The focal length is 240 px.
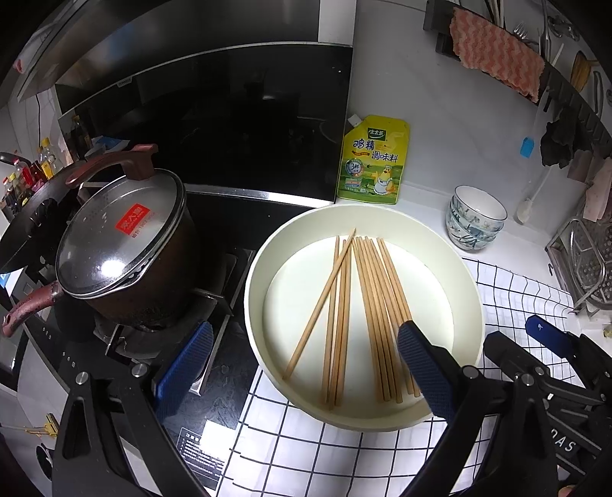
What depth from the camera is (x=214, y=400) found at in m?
0.22

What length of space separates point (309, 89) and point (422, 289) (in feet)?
1.10

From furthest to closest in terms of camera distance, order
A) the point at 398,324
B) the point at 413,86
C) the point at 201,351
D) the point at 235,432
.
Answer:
the point at 413,86, the point at 398,324, the point at 235,432, the point at 201,351

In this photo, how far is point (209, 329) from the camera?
10.2cm

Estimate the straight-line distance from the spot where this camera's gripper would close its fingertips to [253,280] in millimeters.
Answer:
132

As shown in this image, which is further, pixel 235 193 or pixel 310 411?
pixel 235 193

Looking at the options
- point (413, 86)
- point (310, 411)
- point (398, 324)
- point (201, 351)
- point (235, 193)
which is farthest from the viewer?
point (235, 193)

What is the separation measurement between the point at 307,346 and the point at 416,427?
0.591ft

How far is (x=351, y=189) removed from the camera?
443 mm

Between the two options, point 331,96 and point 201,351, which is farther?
point 331,96

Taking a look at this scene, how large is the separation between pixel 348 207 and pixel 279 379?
0.786 feet

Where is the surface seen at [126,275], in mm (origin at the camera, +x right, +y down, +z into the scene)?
(-155, 16, 158)

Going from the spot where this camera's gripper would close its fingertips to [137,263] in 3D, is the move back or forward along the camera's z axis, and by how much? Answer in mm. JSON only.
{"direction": "forward", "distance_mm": 33}

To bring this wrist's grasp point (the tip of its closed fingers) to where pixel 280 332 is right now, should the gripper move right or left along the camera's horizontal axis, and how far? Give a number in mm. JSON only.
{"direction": "left", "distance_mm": 30}

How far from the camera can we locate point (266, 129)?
0.34m

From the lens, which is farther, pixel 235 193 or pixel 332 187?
pixel 235 193

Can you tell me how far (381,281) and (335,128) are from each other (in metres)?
0.24

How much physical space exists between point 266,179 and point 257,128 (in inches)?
4.15

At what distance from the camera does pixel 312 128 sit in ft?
1.08

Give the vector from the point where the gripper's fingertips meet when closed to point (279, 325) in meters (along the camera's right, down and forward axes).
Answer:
(-0.031, 0.048, 0.139)

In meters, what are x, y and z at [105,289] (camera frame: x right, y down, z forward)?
(-0.174, 0.029, 0.147)

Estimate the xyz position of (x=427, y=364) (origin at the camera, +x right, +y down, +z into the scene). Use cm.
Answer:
(5.0, 4.4, 7.9)

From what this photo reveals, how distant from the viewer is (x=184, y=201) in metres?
0.22

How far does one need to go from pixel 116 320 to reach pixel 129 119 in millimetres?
454

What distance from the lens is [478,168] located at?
365mm

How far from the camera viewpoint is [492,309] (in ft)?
1.01

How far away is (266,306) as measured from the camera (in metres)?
0.28
